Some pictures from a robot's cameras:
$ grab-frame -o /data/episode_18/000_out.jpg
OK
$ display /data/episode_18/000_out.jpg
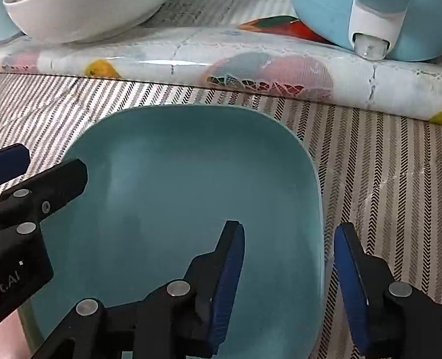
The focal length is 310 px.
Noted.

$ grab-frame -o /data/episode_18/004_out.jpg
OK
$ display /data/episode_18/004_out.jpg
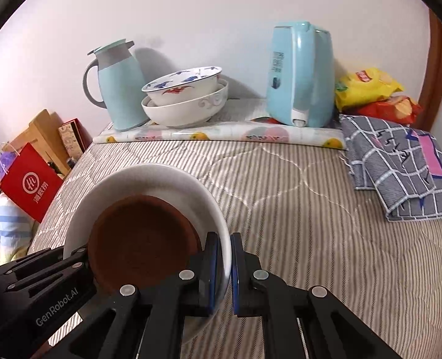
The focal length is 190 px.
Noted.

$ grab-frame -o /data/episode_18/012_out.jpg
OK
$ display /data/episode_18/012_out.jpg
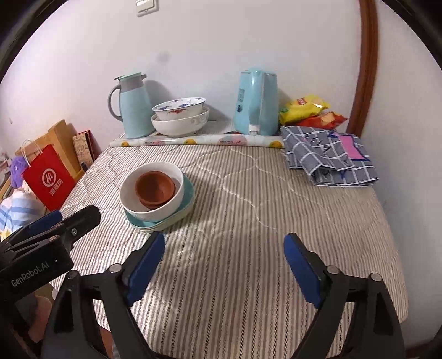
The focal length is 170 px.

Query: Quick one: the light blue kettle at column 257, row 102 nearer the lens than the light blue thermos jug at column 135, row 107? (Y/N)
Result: Y
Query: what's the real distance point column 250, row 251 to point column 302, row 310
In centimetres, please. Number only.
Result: 13.4
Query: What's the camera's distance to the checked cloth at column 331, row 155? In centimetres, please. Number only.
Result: 38.5
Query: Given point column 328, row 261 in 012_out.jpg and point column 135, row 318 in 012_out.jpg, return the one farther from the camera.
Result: point column 328, row 261 in 012_out.jpg
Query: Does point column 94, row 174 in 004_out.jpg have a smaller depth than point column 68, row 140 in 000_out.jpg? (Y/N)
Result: N
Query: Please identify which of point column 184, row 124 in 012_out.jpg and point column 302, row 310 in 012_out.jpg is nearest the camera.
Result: point column 302, row 310 in 012_out.jpg
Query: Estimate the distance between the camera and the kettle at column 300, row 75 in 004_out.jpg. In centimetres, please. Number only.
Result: 22.3
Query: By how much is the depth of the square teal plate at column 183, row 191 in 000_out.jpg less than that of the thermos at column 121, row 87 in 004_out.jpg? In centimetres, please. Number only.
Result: 21.0
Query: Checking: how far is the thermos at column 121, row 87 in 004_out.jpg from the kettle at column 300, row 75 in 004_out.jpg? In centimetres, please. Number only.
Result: 39.1
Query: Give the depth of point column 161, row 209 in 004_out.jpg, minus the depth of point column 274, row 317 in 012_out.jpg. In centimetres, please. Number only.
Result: -6.9
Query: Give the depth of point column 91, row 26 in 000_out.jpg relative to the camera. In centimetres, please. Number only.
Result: 20.0
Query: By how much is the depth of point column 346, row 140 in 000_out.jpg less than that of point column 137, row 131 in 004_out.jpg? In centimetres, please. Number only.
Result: 22.9
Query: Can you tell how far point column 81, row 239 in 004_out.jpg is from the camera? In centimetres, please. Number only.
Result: 11.3
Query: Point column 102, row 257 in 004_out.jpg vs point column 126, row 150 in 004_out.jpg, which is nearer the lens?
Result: point column 102, row 257 in 004_out.jpg
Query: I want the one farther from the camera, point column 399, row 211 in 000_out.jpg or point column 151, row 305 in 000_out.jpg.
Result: point column 399, row 211 in 000_out.jpg
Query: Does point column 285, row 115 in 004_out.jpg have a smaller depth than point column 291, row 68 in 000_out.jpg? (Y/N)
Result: N
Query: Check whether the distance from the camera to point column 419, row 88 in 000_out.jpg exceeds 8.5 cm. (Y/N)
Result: Y
